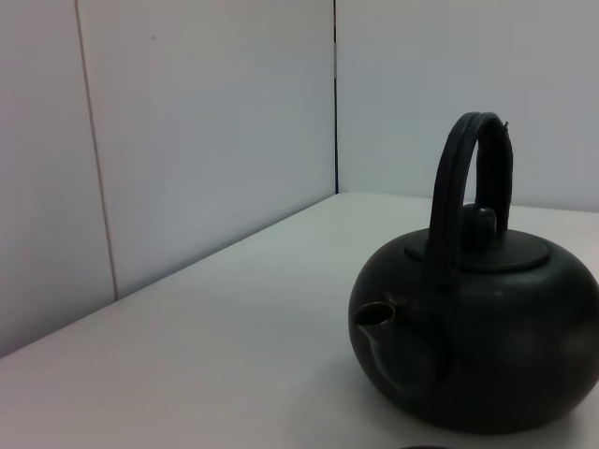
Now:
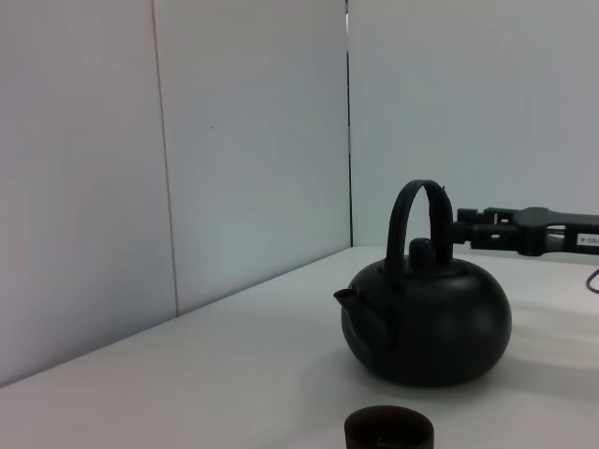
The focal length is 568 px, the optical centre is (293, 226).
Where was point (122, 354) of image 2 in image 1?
[29, 367]
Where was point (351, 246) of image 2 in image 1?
[336, 192]
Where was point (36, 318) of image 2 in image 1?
out of view
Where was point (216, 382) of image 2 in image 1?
[163, 420]
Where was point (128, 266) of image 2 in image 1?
[39, 236]
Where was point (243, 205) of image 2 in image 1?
[203, 146]
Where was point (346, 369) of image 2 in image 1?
[355, 394]
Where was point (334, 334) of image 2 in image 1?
[330, 328]
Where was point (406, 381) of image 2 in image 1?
[453, 425]
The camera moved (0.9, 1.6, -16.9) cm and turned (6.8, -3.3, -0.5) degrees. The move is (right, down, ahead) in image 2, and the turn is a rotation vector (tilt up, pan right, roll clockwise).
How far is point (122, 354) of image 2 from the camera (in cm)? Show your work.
Match in image 1: (29, 367)
Lens distortion: small
Corrected for the turn = (29, 367) rotated by (-6.8, 3.3, 0.5) degrees = (57, 434)
Disparity in y = 434 - 354 = 80 px
Pixels from centre = 434 - 226 = 208 px
Depth = (focal length * move down - pixels from centre * move ahead) / disparity = (568 * 1.6 - 208 * (-16.9)) / 80 = (908.8 - (-3515.2)) / 80 = 4424 / 80 = 55.3 cm
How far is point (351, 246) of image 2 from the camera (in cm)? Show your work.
Match in image 1: (336, 192)
Lens distortion: small
Corrected for the turn = (336, 192) rotated by (-6.8, 3.3, 0.5) degrees = (369, 260)
Disparity in x = 369 - 351 = 18 px
Pixels from centre = 369 - 293 = 76 px
Depth = (focal length * move right - pixels from centre * move ahead) / disparity = (568 * 0.9 - 76 * (-16.9)) / 18 = (511.2 - (-1284.4)) / 18 = 1795.6 / 18 = 99.8 cm
